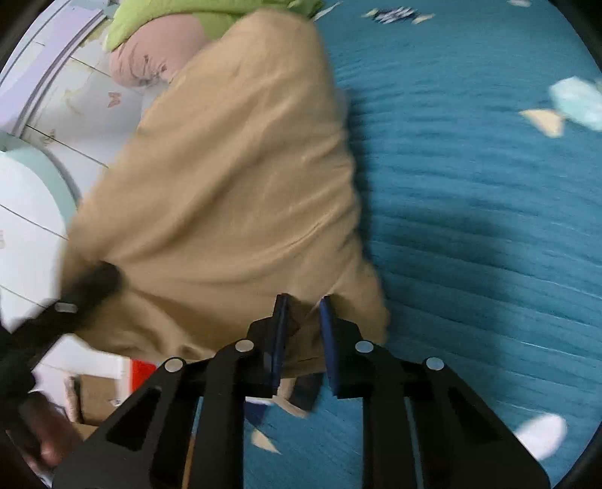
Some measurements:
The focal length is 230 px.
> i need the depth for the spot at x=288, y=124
It's about 4.5 in away.
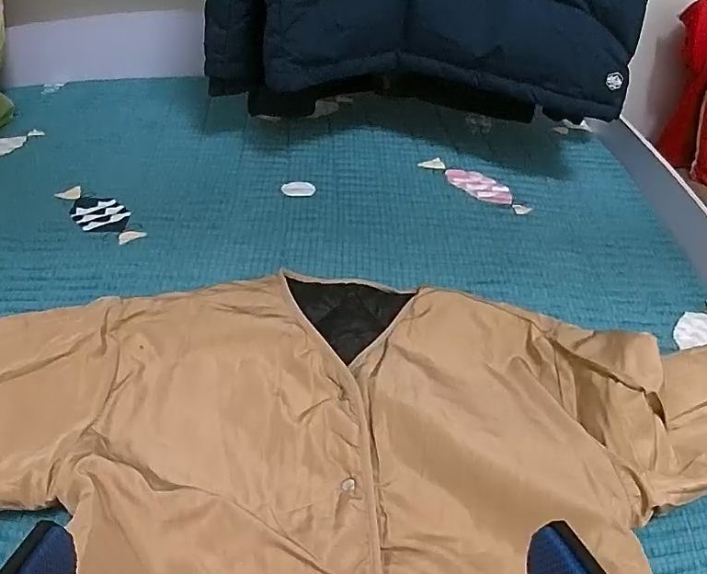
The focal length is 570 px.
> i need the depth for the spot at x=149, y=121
It's about 32.3 in away.
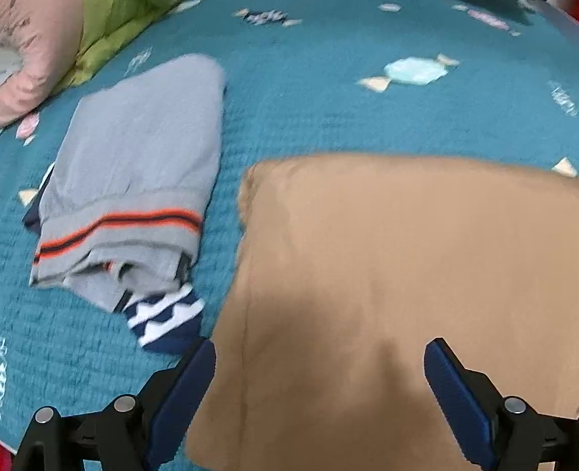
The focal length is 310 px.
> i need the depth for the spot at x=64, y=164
It's about 11.0 in away.
